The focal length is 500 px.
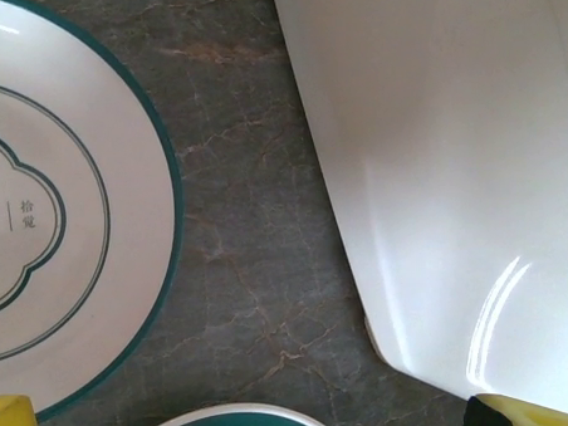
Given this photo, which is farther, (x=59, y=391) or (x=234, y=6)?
(x=234, y=6)

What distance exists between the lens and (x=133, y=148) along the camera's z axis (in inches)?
8.55

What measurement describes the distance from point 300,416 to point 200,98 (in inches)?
6.56

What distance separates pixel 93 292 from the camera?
8.27 inches

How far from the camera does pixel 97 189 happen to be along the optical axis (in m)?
0.216

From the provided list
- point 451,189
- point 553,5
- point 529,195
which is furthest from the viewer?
point 451,189

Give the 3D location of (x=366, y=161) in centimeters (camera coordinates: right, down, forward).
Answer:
(3.8, -2.4, 24.0)

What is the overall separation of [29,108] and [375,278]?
182 millimetres

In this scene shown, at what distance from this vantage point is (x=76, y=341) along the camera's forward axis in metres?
0.202

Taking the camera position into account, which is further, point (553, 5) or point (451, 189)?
point (451, 189)

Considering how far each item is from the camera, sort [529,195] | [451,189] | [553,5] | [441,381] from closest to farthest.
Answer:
[553,5], [529,195], [451,189], [441,381]

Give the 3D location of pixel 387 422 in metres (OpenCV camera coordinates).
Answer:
(0.060, 0.123, 0.288)

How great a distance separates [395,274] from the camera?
9.53 inches

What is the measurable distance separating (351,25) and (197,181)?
0.332ft

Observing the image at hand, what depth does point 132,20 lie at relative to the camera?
235 mm

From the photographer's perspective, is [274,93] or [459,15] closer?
[459,15]

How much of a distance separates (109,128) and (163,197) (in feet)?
0.127

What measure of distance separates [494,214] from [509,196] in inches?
0.39

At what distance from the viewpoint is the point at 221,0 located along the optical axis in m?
0.258

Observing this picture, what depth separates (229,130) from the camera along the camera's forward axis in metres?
0.254

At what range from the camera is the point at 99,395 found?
215 mm

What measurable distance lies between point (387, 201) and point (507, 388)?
0.313 ft

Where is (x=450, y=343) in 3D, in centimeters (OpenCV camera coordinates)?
(7.6, 6.0, 23.0)
